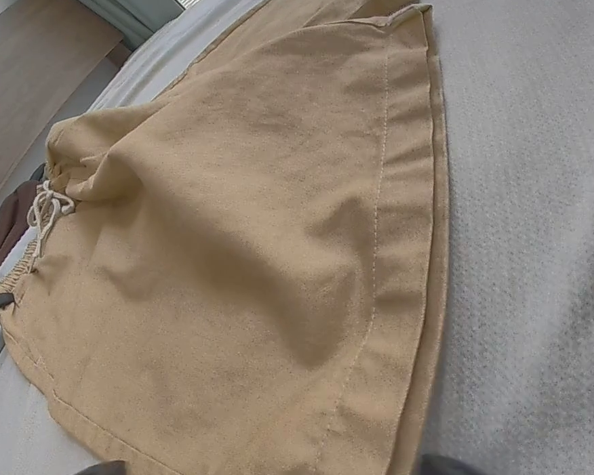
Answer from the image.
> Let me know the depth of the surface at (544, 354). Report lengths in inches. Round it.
3
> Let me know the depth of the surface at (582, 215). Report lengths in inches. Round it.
3
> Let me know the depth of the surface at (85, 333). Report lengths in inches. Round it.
8
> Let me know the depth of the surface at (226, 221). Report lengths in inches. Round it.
5
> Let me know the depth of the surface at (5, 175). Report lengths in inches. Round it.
33
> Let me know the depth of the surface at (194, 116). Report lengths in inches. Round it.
7
